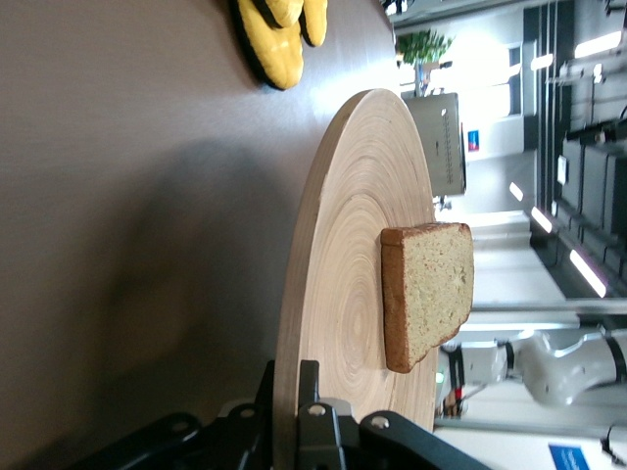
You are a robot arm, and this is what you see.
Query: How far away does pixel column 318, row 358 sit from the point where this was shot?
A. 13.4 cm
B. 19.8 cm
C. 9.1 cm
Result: B
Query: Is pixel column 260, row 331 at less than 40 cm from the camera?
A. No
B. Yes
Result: B
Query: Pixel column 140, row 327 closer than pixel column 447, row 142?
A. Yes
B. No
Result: A
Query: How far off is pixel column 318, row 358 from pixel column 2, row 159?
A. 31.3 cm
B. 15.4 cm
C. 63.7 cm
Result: B
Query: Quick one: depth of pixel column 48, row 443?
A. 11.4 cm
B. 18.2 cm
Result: A
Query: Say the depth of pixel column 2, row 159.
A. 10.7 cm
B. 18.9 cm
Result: A
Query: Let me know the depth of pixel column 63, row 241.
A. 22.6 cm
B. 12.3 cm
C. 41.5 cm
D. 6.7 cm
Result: B
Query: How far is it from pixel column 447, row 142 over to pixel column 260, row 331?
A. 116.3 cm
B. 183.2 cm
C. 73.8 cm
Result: C
